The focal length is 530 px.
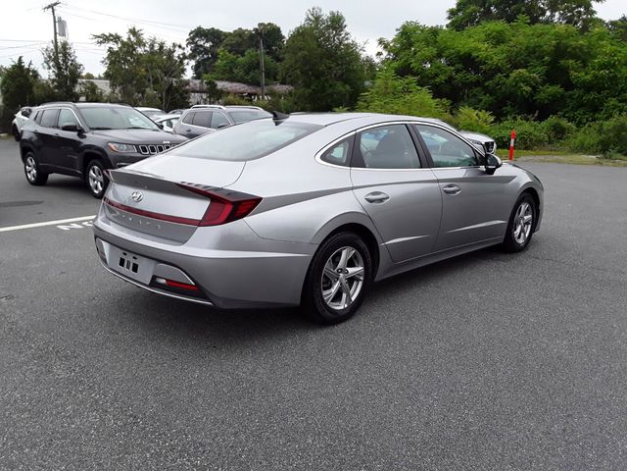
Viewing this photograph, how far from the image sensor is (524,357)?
351 centimetres

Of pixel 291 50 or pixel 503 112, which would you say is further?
pixel 291 50

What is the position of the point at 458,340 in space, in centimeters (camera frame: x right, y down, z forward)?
(102, 74, 375)

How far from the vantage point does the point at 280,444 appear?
2.58 m

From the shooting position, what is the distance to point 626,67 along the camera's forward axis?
25.1m

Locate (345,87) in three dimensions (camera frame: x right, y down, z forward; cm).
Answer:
(309, -1432, 5166)

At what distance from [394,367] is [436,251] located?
176cm

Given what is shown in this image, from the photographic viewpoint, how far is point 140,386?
310 cm

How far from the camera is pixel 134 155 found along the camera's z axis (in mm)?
9172

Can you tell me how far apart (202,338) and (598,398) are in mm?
2513

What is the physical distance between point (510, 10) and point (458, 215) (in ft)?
149

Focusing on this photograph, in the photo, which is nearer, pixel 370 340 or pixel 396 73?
pixel 370 340

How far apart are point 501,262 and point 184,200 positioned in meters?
3.66

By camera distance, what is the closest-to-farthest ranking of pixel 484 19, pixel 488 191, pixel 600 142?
pixel 488 191
pixel 600 142
pixel 484 19

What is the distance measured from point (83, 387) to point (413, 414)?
6.19 feet

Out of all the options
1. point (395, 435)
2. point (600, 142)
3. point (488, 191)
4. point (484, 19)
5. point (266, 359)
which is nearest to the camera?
point (395, 435)

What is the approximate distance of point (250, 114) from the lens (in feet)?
46.2

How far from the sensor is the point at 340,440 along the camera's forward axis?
2.62 metres

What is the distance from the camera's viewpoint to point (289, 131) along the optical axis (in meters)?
4.24

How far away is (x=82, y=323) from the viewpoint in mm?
4000

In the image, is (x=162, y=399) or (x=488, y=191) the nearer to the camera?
(x=162, y=399)

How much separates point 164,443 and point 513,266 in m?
4.16

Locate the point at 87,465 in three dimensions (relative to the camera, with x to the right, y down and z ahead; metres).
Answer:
(-1.02, 1.04, 2.40)
